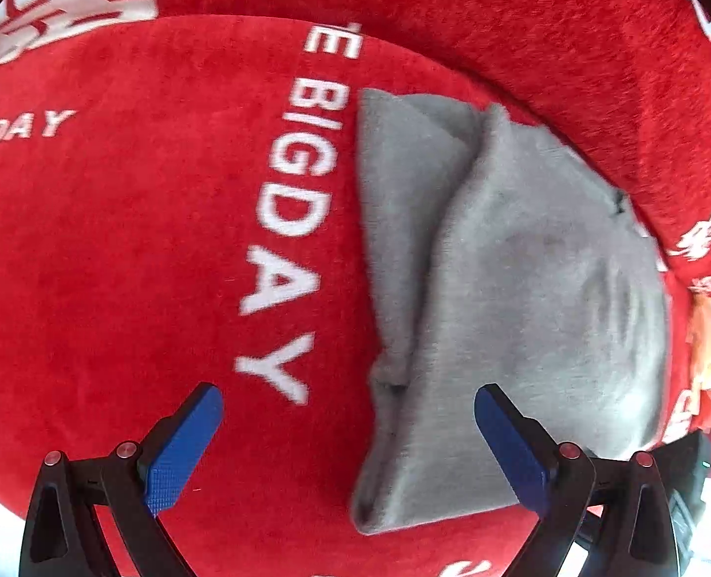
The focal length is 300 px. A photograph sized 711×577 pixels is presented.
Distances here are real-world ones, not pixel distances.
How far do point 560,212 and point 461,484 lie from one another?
0.198 m

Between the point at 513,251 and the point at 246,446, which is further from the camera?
the point at 513,251

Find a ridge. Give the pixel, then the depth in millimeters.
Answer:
(462, 199), 157 millimeters

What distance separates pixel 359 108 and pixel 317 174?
52 mm

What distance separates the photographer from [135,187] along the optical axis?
12.7cm

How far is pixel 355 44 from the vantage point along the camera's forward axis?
6.30 inches

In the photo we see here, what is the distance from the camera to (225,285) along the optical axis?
0.129 metres

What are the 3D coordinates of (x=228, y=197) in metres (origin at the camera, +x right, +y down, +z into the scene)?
(-0.060, -0.044, 0.134)

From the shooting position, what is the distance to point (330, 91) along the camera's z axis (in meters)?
0.153

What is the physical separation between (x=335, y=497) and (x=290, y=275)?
115 millimetres

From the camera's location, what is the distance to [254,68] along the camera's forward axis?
0.486ft

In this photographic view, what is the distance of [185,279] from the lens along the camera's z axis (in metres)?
0.126

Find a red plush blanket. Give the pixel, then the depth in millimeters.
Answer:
(99, 257), 118 millimeters

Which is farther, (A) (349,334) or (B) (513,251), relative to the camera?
(B) (513,251)

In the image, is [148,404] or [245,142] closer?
[148,404]

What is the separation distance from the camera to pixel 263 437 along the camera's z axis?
0.125 m

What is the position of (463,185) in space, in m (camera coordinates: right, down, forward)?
(0.061, -0.059, 0.161)

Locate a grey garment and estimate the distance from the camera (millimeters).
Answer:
[519,257], 172 millimeters

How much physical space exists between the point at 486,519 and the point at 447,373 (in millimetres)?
120

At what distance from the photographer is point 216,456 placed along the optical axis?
0.389 feet
